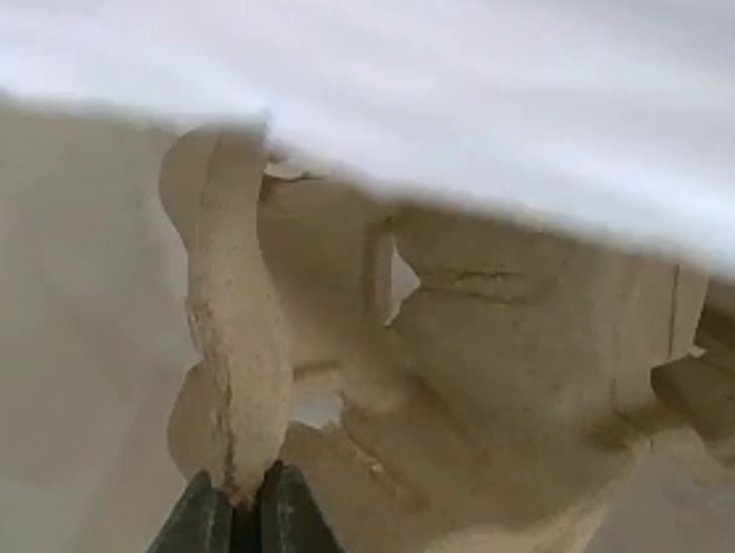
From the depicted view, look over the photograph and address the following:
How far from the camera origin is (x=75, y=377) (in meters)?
0.314

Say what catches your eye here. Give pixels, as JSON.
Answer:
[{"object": "moulded pulp cup carrier", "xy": [511, 419]}]

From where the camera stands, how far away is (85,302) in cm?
31.7

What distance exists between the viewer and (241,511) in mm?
136

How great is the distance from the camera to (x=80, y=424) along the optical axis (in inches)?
12.27

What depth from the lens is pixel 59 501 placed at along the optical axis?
30.4 centimetres

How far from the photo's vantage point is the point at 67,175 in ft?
1.038

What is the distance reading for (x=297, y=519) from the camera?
119 mm

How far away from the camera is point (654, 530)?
1.029ft
